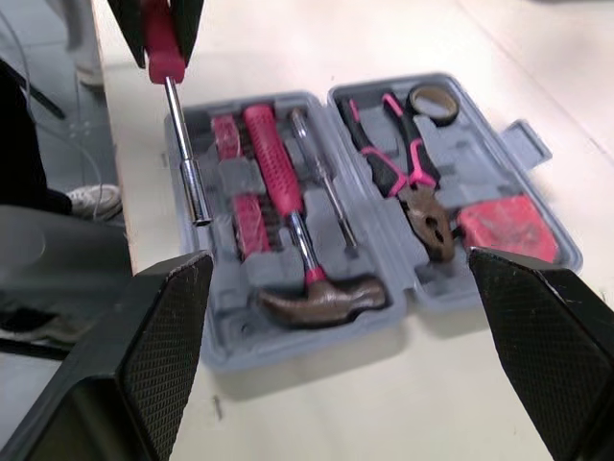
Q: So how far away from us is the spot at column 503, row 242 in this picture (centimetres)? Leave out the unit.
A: 23.6
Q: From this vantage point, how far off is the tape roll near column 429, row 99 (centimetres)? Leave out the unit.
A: 31.9
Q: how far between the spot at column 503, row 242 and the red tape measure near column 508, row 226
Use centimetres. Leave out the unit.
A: 1.5
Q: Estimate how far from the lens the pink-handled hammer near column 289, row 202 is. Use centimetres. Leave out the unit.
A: 25.1
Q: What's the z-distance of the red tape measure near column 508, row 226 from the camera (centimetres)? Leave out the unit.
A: 24.3
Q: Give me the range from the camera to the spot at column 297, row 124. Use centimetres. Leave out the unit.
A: 29.4
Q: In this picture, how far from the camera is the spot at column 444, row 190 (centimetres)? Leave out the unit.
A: 26.7
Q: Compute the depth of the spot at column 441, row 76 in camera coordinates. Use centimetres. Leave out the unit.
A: 32.3
